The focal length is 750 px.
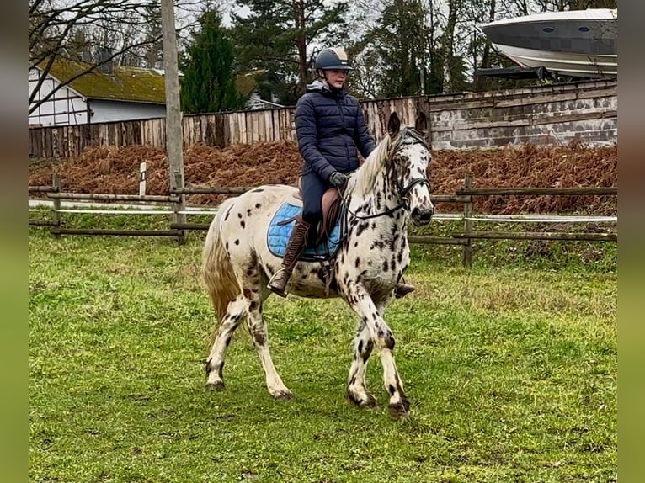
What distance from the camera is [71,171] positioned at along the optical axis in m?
24.2

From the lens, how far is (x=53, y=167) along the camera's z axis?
2598 cm

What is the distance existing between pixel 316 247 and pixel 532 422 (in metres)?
1.94

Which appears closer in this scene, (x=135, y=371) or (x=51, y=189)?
(x=135, y=371)

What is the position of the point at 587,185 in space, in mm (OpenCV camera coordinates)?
(5068, -1072, 14438)

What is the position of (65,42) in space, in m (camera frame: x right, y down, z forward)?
(-8.06, -6.24, 23.62)

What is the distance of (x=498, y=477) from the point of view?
13.1 ft

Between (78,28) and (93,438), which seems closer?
(93,438)

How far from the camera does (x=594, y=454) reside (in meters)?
4.29

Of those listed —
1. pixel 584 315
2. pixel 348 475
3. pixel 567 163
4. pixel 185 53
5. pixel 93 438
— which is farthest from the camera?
pixel 185 53

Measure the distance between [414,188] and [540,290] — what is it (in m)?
5.86

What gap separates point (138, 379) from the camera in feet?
21.2

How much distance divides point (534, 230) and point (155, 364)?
8.52 m

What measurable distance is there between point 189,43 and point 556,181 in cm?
2014

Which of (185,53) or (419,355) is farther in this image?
(185,53)

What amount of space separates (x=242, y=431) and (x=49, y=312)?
4937mm

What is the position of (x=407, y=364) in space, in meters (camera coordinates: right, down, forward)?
(0.76, 1.10, 6.74)

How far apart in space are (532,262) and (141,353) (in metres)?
7.51

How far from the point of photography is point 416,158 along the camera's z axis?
4.95 meters

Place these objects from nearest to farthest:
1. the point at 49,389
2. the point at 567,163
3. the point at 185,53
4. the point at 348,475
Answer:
the point at 348,475 < the point at 49,389 < the point at 567,163 < the point at 185,53

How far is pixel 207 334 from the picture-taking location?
8.19 meters

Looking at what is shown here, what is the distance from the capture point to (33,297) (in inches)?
387

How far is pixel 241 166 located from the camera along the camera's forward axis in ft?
69.4
